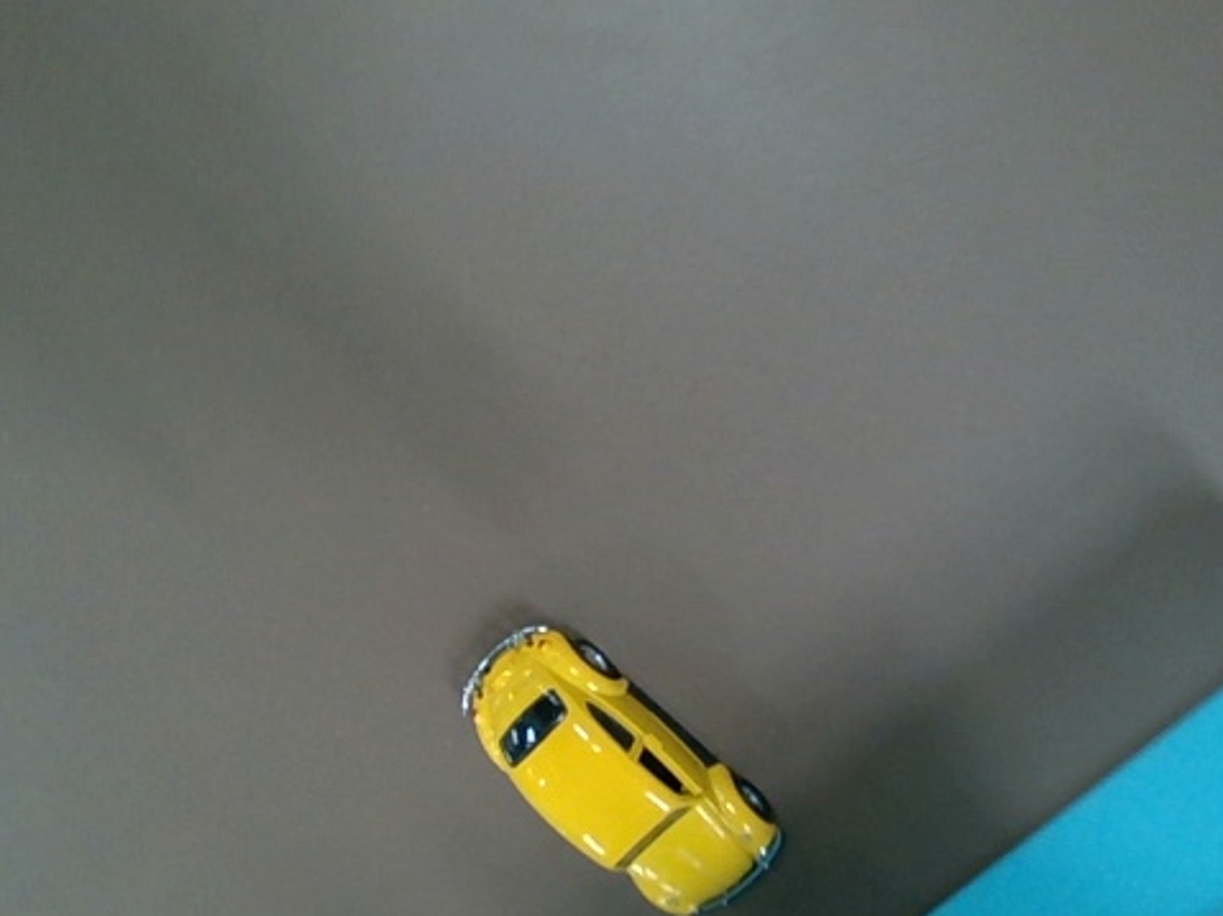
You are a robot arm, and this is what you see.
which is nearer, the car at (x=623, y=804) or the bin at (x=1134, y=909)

It's the bin.

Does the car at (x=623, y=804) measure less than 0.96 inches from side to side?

no

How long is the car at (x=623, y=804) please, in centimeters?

About 11.5 centimeters, I think.

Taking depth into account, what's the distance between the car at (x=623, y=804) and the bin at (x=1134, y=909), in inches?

Approximately 5.6 inches.

